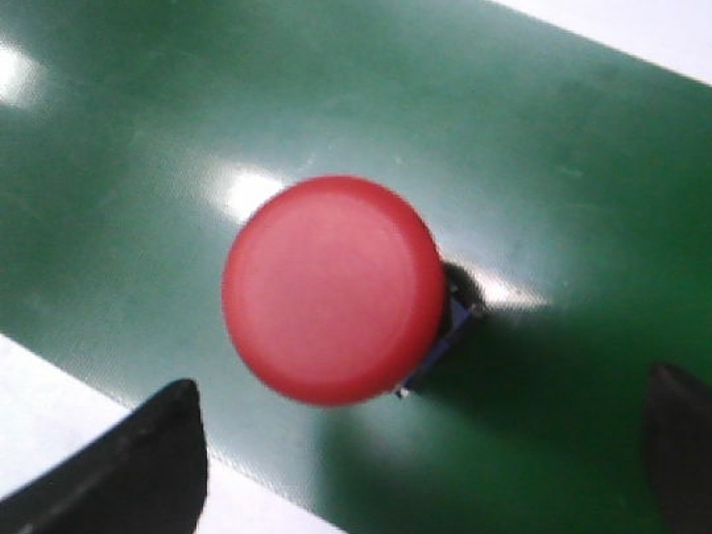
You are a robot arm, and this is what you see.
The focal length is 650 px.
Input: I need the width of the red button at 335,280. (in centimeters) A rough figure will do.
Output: 3
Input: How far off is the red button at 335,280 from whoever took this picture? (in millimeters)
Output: 87
